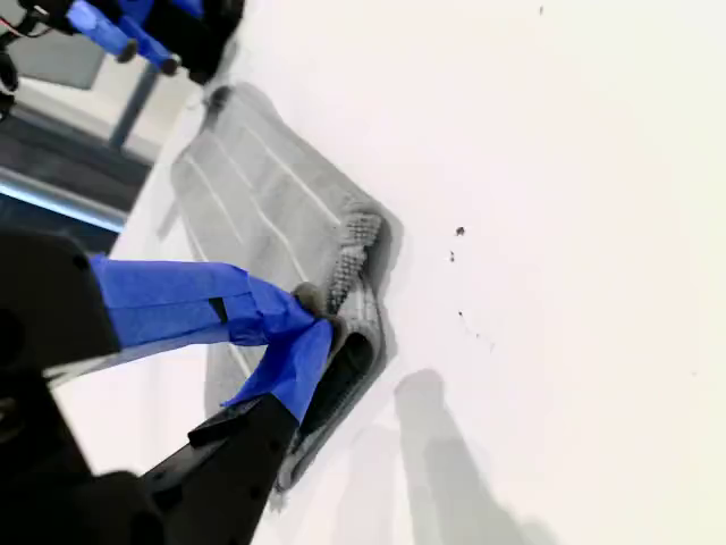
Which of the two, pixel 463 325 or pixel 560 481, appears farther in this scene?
pixel 463 325

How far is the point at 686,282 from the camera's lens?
0.10m

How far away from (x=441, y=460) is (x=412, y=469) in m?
0.01

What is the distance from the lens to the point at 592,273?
12.2cm

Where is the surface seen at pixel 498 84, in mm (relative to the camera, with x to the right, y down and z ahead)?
(43, -61, 168)

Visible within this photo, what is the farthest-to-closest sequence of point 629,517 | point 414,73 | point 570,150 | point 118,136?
1. point 118,136
2. point 414,73
3. point 570,150
4. point 629,517

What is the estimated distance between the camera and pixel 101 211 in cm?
164.9

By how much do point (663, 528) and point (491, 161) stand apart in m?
0.10

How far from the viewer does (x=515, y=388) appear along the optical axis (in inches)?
5.01

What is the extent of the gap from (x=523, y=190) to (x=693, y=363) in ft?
0.21

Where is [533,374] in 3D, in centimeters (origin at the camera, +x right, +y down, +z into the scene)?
(4.0, 2.5, 12.5)

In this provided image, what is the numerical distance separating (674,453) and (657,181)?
0.193 feet

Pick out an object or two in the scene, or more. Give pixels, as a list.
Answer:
- towel (260, 194)

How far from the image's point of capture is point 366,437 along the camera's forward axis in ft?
0.53

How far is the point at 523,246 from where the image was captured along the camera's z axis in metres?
0.14

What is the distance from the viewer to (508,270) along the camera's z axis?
139 millimetres

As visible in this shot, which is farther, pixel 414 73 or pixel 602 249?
pixel 414 73

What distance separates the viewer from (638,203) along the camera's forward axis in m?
0.12
